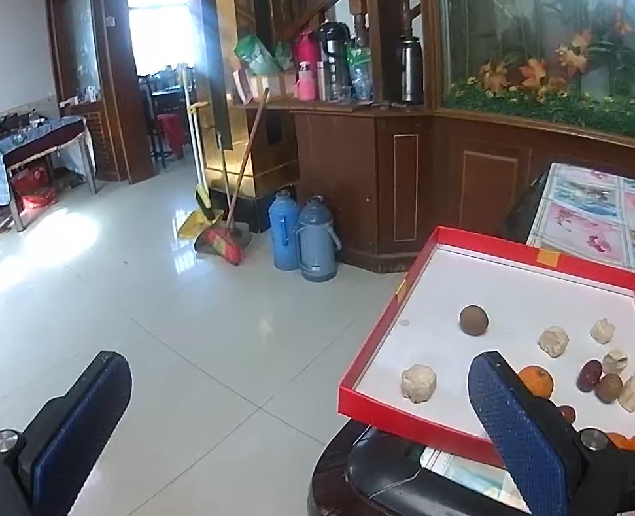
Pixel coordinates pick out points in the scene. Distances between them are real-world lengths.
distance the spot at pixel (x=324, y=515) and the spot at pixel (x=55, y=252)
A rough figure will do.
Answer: 266 centimeters
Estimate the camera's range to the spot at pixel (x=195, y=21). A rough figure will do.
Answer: 193 centimeters
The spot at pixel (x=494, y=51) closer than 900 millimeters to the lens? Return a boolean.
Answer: false
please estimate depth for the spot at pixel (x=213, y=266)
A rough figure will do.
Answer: 202 centimeters
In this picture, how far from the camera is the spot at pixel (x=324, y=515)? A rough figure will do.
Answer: 23 centimeters
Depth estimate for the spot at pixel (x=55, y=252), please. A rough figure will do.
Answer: 225 centimeters
